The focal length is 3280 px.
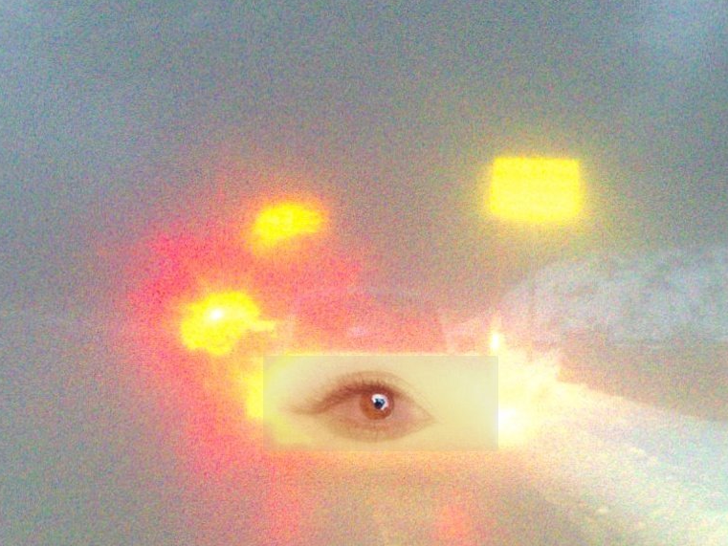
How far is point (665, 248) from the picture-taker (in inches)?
1356

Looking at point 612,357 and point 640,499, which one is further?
point 612,357

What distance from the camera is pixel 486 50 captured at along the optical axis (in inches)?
1357

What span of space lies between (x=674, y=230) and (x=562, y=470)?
942cm

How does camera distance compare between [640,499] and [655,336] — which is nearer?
[640,499]

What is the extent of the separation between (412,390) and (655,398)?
33.5ft

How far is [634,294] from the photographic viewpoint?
34.4 meters

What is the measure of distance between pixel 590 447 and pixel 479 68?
9.22 metres

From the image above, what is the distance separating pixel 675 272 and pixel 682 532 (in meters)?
15.6

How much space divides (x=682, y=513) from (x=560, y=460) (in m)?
6.22

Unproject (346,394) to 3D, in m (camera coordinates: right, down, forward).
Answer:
(-0.13, 0.88, 24.02)

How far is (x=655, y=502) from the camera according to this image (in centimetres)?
2138

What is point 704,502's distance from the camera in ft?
64.8

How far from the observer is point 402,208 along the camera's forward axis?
114 feet

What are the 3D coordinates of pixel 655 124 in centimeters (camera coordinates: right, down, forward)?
(307, -155, 3444)

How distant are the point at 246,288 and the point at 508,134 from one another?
16.0ft

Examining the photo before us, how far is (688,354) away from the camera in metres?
34.3

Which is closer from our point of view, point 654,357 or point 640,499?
point 640,499

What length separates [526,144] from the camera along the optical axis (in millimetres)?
34530

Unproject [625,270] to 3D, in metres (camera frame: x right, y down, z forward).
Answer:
(2.74, -0.03, 34.44)

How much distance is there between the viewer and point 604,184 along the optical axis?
113ft
